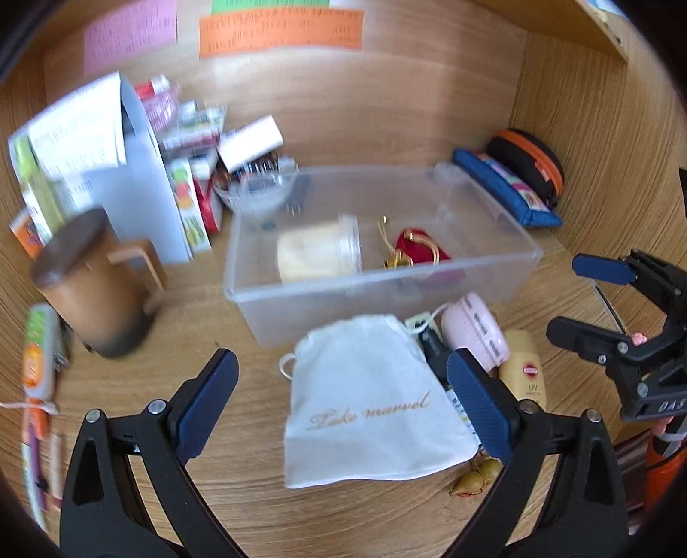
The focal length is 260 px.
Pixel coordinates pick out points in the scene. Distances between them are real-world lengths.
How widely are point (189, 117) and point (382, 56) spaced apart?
0.265 metres

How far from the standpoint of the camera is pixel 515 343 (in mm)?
186

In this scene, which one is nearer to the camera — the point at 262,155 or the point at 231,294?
the point at 231,294

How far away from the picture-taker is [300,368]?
0.527 feet

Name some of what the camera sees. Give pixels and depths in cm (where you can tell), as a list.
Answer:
- clear plastic bin (494, 275)
- small bowl (262, 193): 26.5 cm
- gold bangle (433, 247)
- white drawstring bag (369, 408): 13.8 cm
- dark bottle (434, 348): 16.8 cm
- pink round jar (475, 335): 15.8 cm

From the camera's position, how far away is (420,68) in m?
0.290

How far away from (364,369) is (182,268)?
0.230 m

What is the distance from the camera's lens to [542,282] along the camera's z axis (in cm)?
27.4

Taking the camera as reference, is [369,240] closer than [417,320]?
No

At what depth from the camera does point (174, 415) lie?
6.1 cm

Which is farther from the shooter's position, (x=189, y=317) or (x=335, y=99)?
(x=335, y=99)

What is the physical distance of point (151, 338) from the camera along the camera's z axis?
193 mm

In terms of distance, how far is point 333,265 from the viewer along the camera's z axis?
19.0 centimetres

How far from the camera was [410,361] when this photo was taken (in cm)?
14.5

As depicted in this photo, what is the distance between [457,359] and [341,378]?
7.2 cm

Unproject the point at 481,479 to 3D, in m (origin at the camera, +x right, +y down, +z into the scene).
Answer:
(0.095, 0.138, 0.123)

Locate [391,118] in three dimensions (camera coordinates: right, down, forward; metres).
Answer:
(0.073, -0.244, 0.346)

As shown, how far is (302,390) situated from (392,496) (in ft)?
0.320
